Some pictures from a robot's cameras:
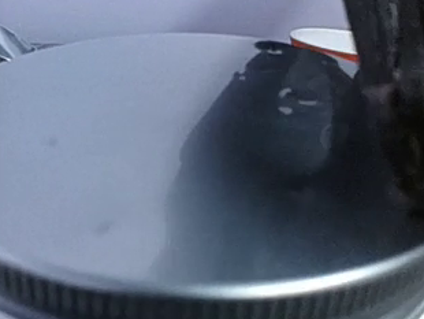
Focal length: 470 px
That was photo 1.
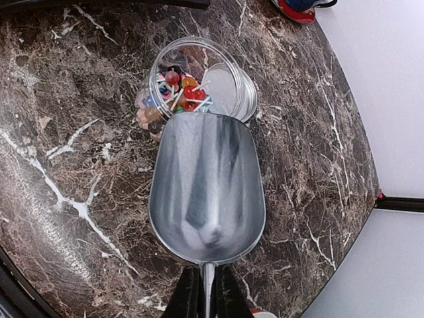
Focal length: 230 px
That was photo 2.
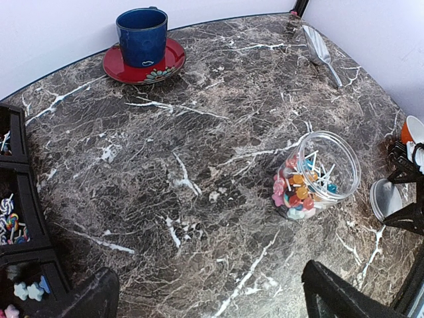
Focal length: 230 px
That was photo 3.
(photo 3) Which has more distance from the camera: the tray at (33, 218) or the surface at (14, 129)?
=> surface at (14, 129)
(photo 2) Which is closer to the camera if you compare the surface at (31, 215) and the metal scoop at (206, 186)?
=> metal scoop at (206, 186)
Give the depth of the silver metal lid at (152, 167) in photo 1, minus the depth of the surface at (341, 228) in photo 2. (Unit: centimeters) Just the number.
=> -36.2
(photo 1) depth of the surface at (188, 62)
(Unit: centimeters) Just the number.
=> 9.2
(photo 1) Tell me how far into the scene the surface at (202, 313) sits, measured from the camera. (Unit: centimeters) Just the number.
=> 4.2
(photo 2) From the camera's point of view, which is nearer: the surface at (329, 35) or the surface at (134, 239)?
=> surface at (134, 239)
